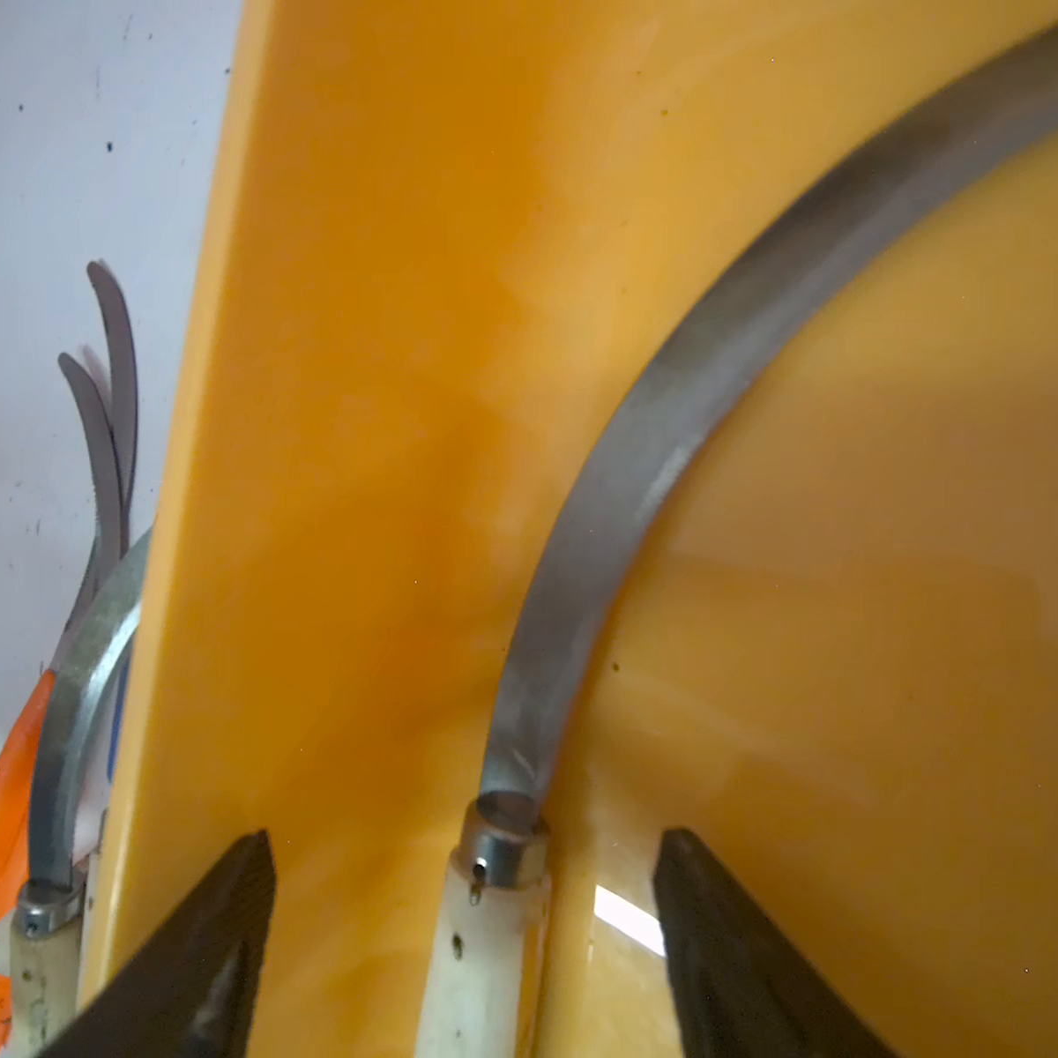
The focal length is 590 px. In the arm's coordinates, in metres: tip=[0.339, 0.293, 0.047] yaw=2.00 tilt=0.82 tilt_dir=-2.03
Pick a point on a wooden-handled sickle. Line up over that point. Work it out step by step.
Wooden-handled sickle: pixel (614, 477)
Going straight down, the gripper lands at: (503, 849)
Offset right in the image ≈ 0.021 m
Offset up in the image ≈ 0.058 m
Image right, in the arm's axes = (cos(yaw), sin(yaw)) = (cos(2.00), sin(2.00)) = (-0.416, 0.909)
Image up, in the arm's axes = (-sin(yaw), cos(yaw)) = (-0.909, -0.416)
Move = offset right × image right + offset up × image up = 0.021 × (-0.416, 0.909) + 0.058 × (-0.909, -0.416) = (-0.061, -0.005) m
Target = tip + move = (0.339, 0.293) + (-0.061, -0.005) = (0.278, 0.288) m
Length of the move = √((-0.061)² + (-0.005)²) = 0.061 m
Lined up before the move (within 0.02 m)? 0.061 ≥ 0.02, so no
